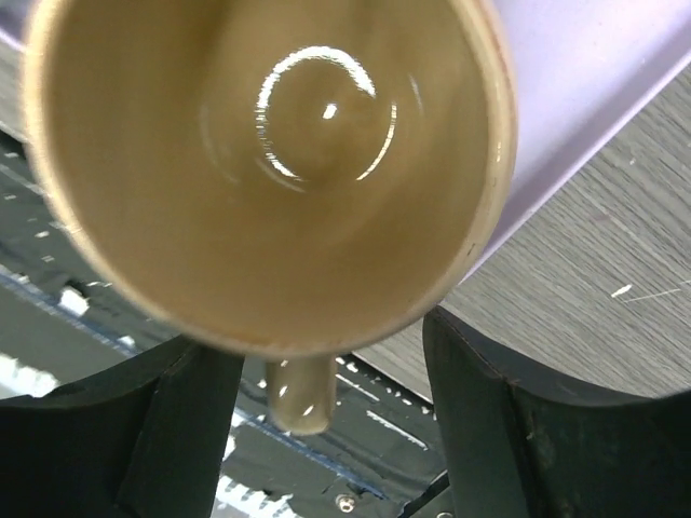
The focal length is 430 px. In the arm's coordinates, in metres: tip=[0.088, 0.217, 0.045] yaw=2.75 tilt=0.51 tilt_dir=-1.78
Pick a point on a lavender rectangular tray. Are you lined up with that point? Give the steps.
Lavender rectangular tray: at (591, 58)
Spot straight below the gripper: (333, 314)
Error right in the picture ≈ 0.084 m
Error up in the picture ≈ 0.084 m
Picture right, in the arm's axes = (cos(yaw), sin(yaw)) = (cos(2.75), sin(2.75)) = (-0.924, 0.382)
Picture up, in the arm's axes = (-sin(yaw), cos(yaw)) = (-0.382, -0.924)
Move = error right × picture right + error up × picture up = 0.084 × (-0.924, 0.382) + 0.084 × (-0.382, -0.924) = (-0.110, -0.046) m
Target = tip + move = (0.088, 0.217) + (-0.110, -0.046) = (-0.022, 0.171) m
Length of the move = √((-0.110)² + (-0.046)²) = 0.119 m
Lined up (within 0.02 m)? 0.119 ≥ 0.02, so no
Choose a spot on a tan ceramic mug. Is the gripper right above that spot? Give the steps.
Tan ceramic mug: at (279, 172)
Spot straight below the gripper: (333, 314)
Error right in the picture ≈ -0.019 m
Error up in the picture ≈ 0.047 m
Picture right, in the arm's axes = (cos(yaw), sin(yaw)) = (cos(2.75), sin(2.75)) = (-0.924, 0.382)
Picture up, in the arm's axes = (-sin(yaw), cos(yaw)) = (-0.382, -0.924)
Move = error right × picture right + error up × picture up = -0.019 × (-0.924, 0.382) + 0.047 × (-0.382, -0.924) = (0.000, -0.051) m
Target = tip + move = (0.088, 0.217) + (0.000, -0.051) = (0.088, 0.166) m
Length of the move = √(0.000² + (-0.051)²) = 0.051 m
Lined up (within 0.02 m)? 0.051 ≥ 0.02, so no
